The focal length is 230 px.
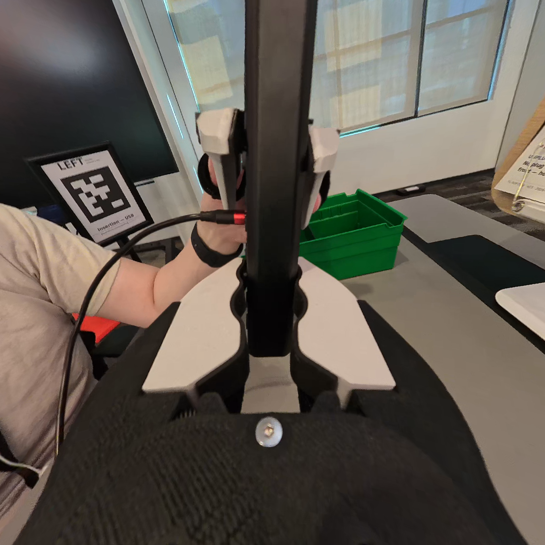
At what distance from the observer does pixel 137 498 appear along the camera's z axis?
41 millimetres

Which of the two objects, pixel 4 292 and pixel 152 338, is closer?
pixel 152 338

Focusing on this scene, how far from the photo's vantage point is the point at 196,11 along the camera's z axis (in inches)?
81.23

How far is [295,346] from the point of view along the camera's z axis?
0.248 ft

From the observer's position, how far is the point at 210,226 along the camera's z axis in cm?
24.2

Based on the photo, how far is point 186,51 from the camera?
7.220 feet

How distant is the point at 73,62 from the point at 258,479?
1728 millimetres

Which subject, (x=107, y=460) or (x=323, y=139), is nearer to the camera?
(x=107, y=460)

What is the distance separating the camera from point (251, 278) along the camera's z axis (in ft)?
0.35

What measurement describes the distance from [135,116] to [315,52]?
2.00 metres

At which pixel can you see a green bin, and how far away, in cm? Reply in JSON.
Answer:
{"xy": [354, 236], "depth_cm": 37.6}

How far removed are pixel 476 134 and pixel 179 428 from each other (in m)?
3.66

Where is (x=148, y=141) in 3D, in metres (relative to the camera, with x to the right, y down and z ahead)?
(-0.674, -0.709, 1.241)

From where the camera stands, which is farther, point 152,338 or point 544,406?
point 544,406

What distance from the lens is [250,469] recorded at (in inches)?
1.76

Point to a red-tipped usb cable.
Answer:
[118, 253]

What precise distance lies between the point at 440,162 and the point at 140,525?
351.1 cm

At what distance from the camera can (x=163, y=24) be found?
206.8 centimetres

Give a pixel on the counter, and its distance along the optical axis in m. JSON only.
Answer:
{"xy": [442, 339], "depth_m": 0.292}

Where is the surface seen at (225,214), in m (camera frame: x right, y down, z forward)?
(-0.027, -0.033, 0.132)
